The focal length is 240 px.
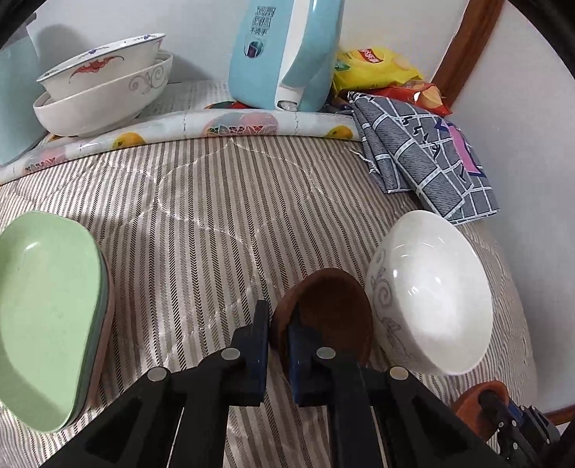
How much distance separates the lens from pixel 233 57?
250 millimetres

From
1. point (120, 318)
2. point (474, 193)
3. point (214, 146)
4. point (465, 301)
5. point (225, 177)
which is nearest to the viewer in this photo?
point (120, 318)

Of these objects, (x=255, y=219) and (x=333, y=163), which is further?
(x=333, y=163)

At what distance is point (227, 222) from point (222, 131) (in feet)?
0.366

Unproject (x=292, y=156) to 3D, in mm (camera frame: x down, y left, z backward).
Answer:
(-84, -6, -249)

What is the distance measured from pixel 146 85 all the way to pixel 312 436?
0.342m

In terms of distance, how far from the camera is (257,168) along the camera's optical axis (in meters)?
0.227

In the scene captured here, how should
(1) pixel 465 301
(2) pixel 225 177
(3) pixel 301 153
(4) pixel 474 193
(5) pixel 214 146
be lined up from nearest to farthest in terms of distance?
(1) pixel 465 301, (2) pixel 225 177, (5) pixel 214 146, (3) pixel 301 153, (4) pixel 474 193

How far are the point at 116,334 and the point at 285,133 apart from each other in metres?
0.256

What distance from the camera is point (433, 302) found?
17.1 centimetres

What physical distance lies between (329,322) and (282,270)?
5.8 cm

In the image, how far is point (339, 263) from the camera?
0.190 m

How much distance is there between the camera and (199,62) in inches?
12.01

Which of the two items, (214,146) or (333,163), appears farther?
(333,163)

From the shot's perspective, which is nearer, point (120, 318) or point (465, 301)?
point (120, 318)

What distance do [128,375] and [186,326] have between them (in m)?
0.055

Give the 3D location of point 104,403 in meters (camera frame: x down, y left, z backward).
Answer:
(0.109, 0.118, -0.088)

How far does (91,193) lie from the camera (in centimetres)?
16.6

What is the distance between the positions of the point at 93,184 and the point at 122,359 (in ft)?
0.552

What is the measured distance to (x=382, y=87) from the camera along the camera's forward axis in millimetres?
324

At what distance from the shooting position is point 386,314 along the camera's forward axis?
0.393 feet

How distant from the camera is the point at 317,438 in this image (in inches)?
4.43

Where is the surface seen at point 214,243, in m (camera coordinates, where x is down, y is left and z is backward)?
(0.007, 0.055, -0.173)
